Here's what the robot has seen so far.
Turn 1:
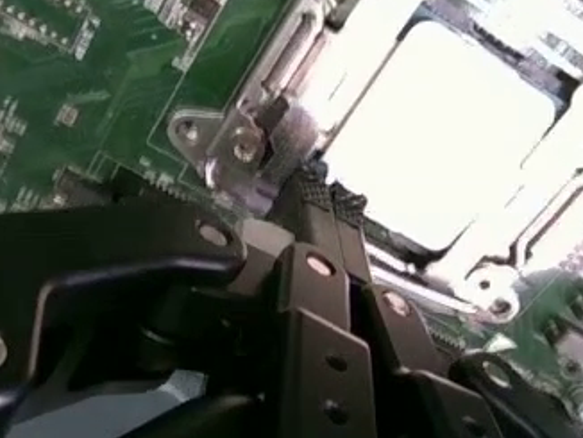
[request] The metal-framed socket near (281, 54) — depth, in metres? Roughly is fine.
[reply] 0.15 meters
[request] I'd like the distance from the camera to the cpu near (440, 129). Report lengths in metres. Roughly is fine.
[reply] 0.16 meters
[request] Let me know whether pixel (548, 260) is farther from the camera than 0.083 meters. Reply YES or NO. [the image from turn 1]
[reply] YES
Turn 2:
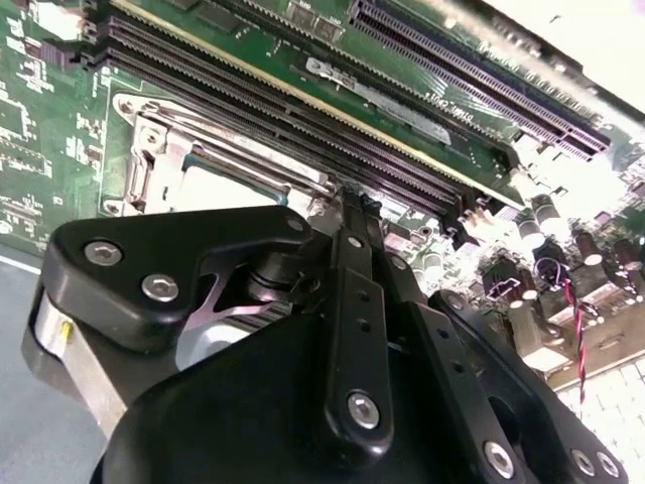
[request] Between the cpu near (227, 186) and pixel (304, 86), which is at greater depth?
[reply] the cpu near (227, 186)
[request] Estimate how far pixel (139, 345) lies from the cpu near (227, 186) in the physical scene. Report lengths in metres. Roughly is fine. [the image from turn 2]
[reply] 0.09 meters
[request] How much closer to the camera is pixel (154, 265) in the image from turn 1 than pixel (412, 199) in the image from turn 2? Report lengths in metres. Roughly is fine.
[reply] 0.05 meters
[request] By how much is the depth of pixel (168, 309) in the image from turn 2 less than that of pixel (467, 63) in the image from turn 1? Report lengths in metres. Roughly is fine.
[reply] 0.08 meters
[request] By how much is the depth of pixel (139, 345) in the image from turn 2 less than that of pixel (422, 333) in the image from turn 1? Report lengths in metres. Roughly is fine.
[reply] 0.05 meters
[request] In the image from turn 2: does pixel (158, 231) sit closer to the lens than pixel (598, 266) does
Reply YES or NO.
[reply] YES
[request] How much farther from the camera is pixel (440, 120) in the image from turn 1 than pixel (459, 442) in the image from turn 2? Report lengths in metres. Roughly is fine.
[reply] 0.09 meters
